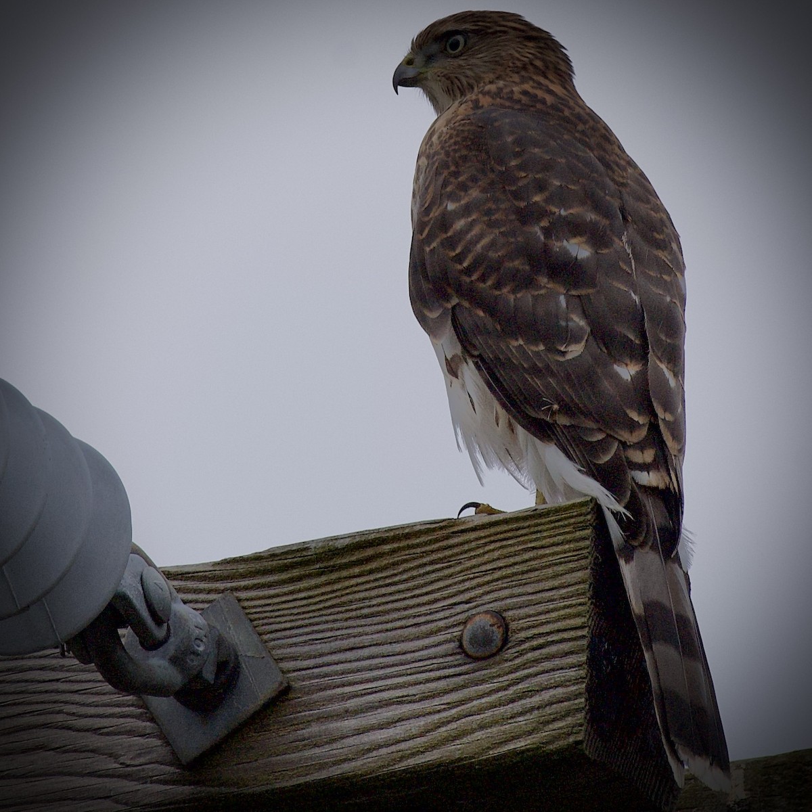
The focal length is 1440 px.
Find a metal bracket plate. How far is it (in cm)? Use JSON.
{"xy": [235, 702], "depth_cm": 73.6}
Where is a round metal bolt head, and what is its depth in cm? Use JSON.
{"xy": [155, 594], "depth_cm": 68.2}
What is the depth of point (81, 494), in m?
0.605
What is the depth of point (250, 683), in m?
0.744
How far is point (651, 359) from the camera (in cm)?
102.7
